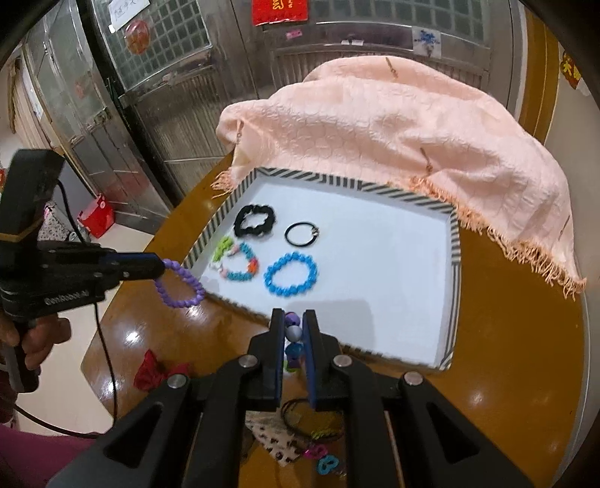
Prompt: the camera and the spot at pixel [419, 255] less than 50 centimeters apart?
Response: Yes

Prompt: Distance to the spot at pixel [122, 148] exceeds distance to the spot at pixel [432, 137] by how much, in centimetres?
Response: ~68.9 centimeters

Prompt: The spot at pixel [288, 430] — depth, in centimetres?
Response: ~17.2 centimeters

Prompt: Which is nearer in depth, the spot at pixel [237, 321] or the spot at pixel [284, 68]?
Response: The spot at pixel [237, 321]

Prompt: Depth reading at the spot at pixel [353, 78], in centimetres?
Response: ~37.1 centimeters

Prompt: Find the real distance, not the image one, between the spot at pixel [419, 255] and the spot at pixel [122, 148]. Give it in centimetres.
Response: ~148.3 centimeters

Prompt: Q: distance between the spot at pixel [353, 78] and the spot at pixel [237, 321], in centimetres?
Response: ~51.3 centimeters

